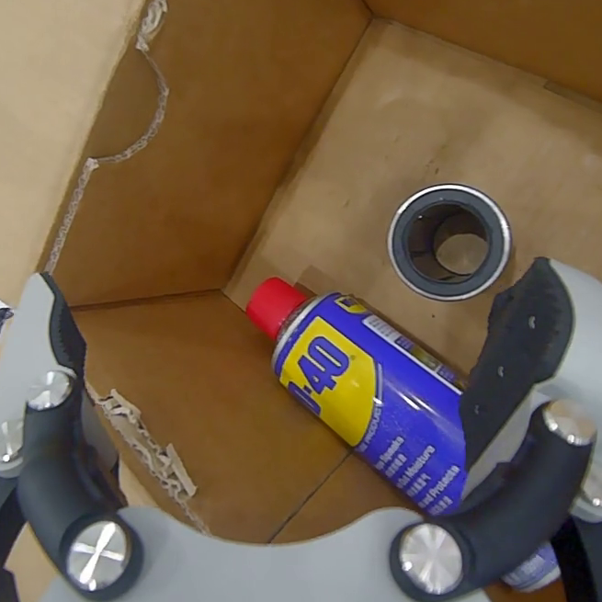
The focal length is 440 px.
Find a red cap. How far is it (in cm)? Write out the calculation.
Position in the image: (269, 306)
Edge pixels: (257, 325), (289, 284)
Span in the image = sqrt((289 - 257)^2 + (325 - 284)^2) = 52 px
Actual span ≈ 3.1 cm
Depth = focal length * actual span / span in the image = 440 * 3.1 / 52 = 26.2 cm
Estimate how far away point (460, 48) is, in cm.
24.7
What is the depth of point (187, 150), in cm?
22.2
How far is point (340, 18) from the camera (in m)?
0.252
